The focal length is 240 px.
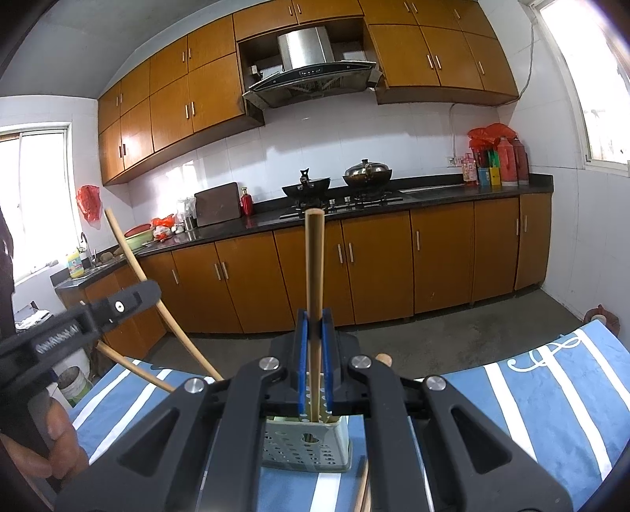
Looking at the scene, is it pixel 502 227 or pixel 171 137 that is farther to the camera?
pixel 171 137

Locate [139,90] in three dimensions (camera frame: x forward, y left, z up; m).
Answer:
(1.269, 1.472, 1.407)

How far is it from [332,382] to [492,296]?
1.77 metres

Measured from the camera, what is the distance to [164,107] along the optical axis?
4.336 ft

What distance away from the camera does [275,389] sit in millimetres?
71

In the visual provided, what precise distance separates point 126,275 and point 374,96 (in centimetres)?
228.9

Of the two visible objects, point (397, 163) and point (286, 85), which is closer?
point (286, 85)

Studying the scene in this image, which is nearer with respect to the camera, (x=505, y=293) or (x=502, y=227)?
(x=502, y=227)

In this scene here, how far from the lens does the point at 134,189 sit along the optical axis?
76.85 inches

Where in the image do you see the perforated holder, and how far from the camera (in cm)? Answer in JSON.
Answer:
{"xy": [307, 445], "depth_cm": 18.6}

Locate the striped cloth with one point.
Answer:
(532, 398)

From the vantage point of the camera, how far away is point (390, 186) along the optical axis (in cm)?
171.1

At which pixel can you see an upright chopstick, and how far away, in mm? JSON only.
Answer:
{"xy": [314, 276], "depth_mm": 100}

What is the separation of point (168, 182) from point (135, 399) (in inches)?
82.48

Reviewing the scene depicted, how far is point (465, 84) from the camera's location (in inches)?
42.47

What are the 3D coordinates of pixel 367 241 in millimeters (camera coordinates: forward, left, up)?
(1300, -295, 86)

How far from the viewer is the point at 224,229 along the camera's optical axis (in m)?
1.53

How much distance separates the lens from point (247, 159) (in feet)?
5.82

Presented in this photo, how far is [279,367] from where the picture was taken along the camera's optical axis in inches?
3.02

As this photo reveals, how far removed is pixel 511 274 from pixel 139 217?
3.32 m
